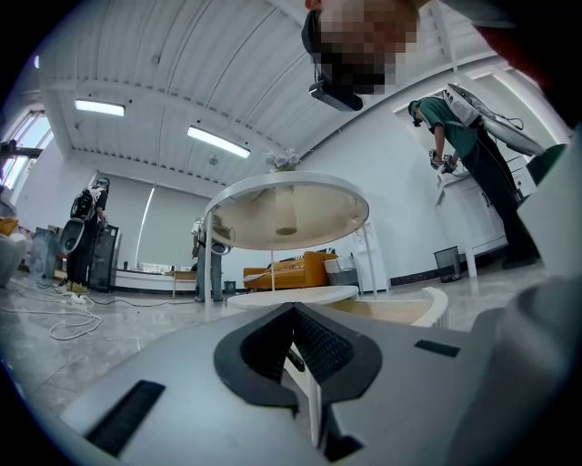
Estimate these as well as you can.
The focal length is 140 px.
- Check which of the spot at pixel [296, 183] and the spot at pixel [195, 178] is farther from the camera.
(1) the spot at pixel [296, 183] (2) the spot at pixel [195, 178]
- 2
- Estimate depth: the spot at pixel [193, 159].
(1) 3.8 metres (2) 2.5 metres (3) 5.7 metres
- 2
- Find the depth of the spot at pixel [164, 245].
(1) 0.9 metres (2) 0.6 metres (3) 2.4 metres (4) 1.5 metres
- 3
